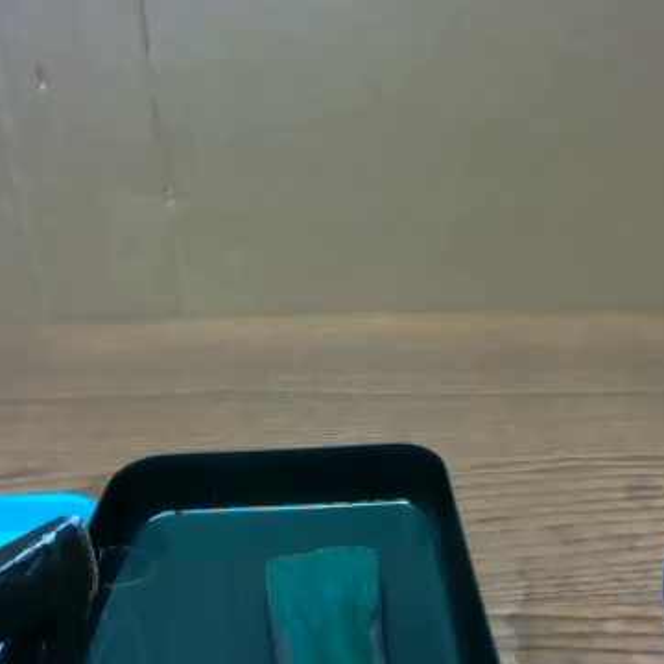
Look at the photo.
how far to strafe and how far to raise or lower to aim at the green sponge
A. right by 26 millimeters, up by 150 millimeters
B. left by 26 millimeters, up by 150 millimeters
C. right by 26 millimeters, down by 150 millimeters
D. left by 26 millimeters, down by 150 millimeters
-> D
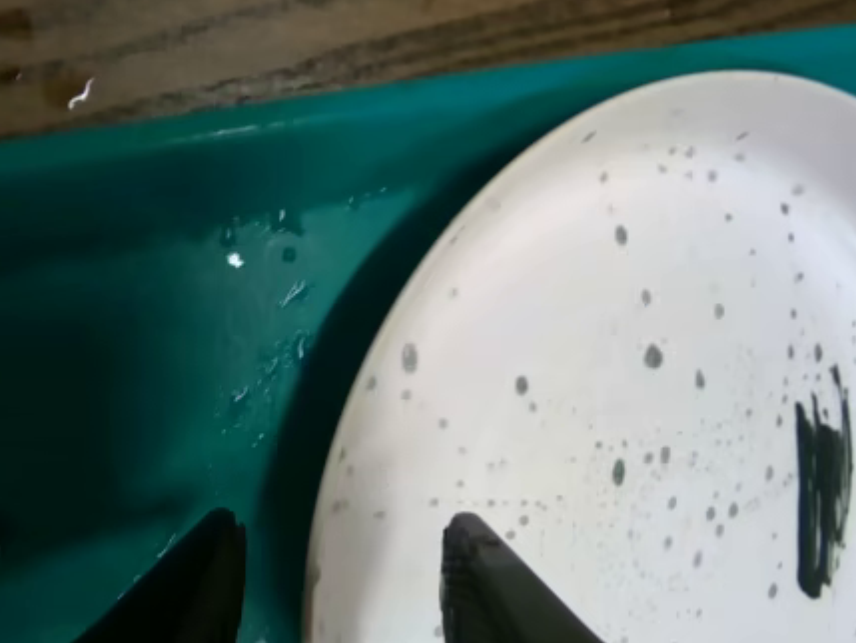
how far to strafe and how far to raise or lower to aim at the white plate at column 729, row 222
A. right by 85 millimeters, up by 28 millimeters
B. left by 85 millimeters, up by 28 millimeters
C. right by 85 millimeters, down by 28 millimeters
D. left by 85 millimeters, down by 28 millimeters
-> A
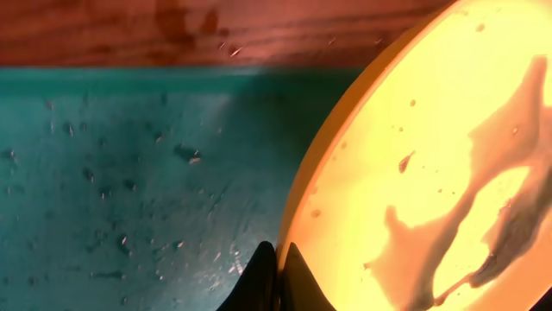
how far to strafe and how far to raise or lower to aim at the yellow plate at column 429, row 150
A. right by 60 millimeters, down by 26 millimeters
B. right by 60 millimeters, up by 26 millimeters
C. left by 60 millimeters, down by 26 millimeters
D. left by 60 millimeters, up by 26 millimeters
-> B
